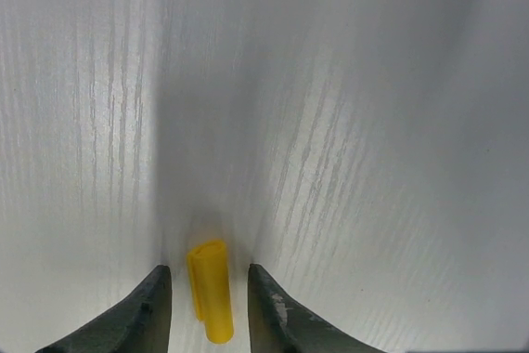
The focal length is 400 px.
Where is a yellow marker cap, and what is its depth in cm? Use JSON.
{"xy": [208, 257], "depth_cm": 14.1}
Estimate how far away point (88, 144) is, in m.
0.128
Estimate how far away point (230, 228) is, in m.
0.142
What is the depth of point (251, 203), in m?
0.138
